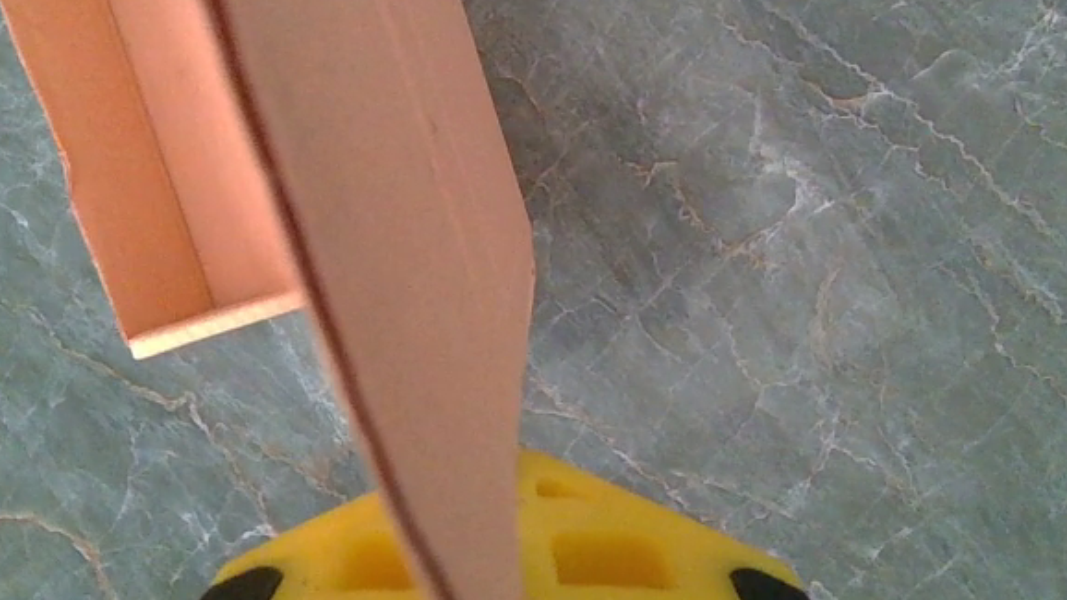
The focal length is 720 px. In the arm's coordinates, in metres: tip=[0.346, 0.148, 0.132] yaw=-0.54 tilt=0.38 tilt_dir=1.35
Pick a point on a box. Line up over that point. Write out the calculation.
Box: at (191, 102)
Spot straight below the gripper: (556, 305)
Error right in the picture ≈ -0.105 m
Error up in the picture ≈ 0.058 m
Picture right, in the arm's axes = (cos(yaw), sin(yaw)) = (cos(-0.54), sin(-0.54)) = (0.858, -0.514)
Picture up, in the arm's axes = (-sin(yaw), cos(yaw)) = (0.514, 0.858)
Move = error right × picture right + error up × picture up = -0.105 × (0.858, -0.514) + 0.058 × (0.514, 0.858) = (-0.060, 0.104) m
Goal = tip + move = (0.346, 0.148) + (-0.060, 0.104) = (0.286, 0.252) m
Distance to move = √((-0.060)² + 0.104²) = 0.120 m
Lined up already (within 0.02 m)? 0.120 ≥ 0.02, so no
